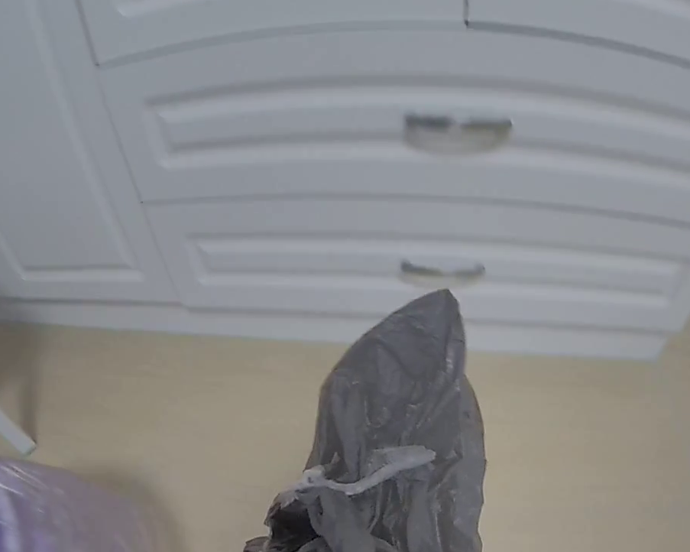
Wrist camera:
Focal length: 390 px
Can you tell if the spot at (x=680, y=165) is closer to the camera than the spot at (x=100, y=445)? (Y/N) Y
How far does the spot at (x=9, y=360) lie from the point of view of this shot? 0.65 metres
Could you estimate how far the spot at (x=537, y=440) is from the camera? 0.48 metres
Between the spot at (x=301, y=303) and the spot at (x=25, y=332), which is further from where the shot was taken? the spot at (x=25, y=332)
